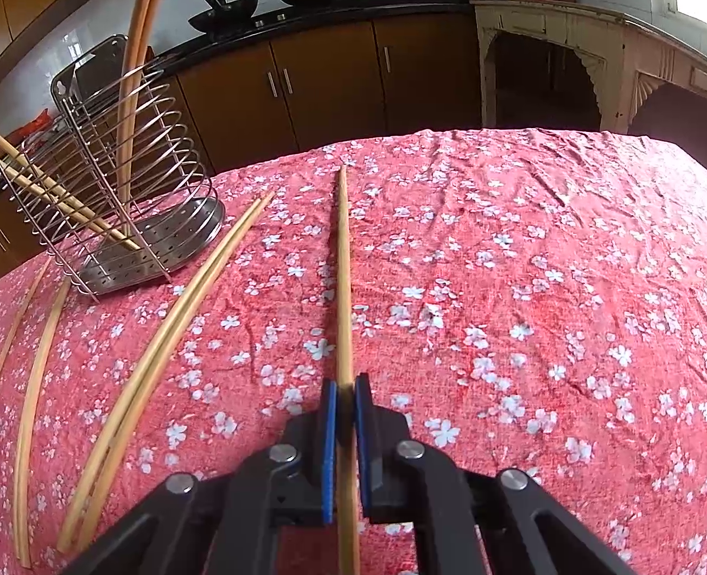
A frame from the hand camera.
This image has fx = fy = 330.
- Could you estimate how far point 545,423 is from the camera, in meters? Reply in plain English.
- Point 545,423 has a depth from the camera of 0.105 m.
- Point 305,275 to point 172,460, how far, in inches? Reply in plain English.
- From point 305,275 to point 172,460 it is 4.6 in.
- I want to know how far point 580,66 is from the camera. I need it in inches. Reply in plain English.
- Point 580,66 is at a depth of 35.0 in.
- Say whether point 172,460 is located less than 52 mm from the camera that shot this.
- no
